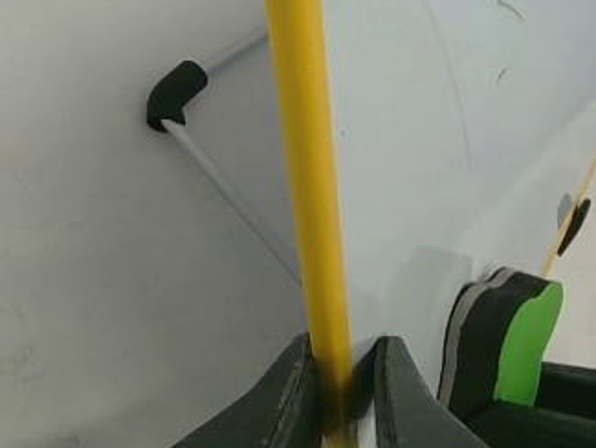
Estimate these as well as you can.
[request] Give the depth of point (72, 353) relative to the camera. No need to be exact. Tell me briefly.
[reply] It's roughly 20cm from the lens.
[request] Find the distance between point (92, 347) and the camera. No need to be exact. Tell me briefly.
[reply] Approximately 20cm.
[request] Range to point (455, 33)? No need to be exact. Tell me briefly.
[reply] Around 15cm.
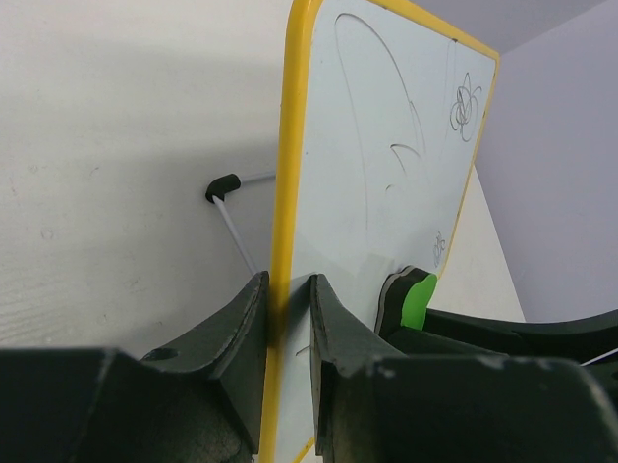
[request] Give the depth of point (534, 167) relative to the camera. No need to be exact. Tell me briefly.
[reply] It's roughly 79cm from the lens.
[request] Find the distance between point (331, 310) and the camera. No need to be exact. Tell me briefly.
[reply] Approximately 10cm.
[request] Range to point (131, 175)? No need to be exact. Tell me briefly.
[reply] Around 20cm.
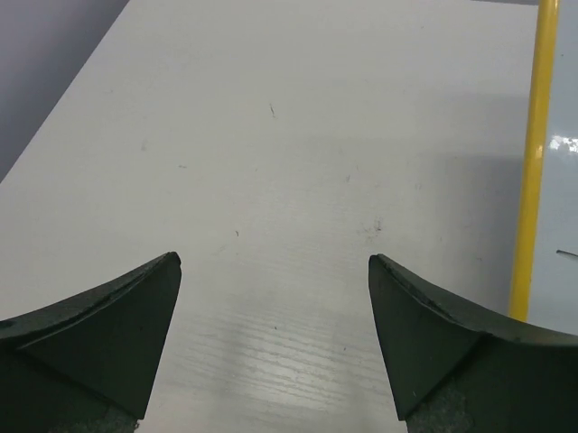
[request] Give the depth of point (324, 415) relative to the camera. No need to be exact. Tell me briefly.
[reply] It's roughly 19cm from the lens.
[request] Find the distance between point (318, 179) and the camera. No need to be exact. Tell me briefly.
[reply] Approximately 27cm.
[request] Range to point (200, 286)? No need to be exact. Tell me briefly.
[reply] Around 23cm.
